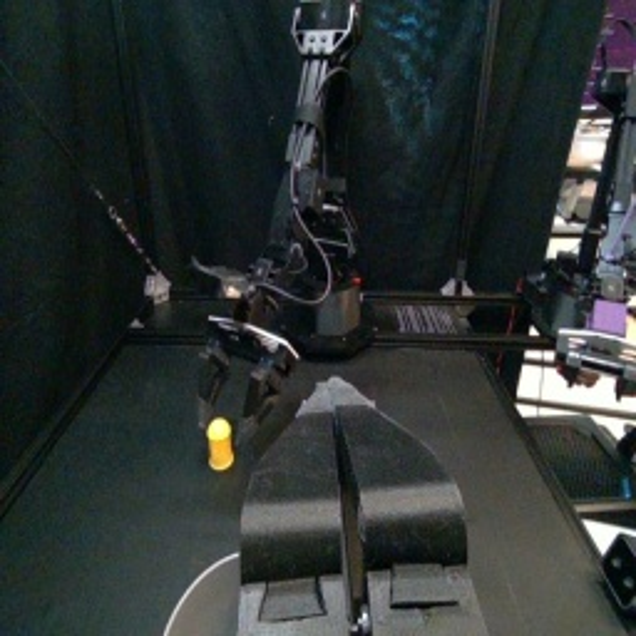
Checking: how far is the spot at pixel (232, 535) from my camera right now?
Its depth is about 0.501 m.
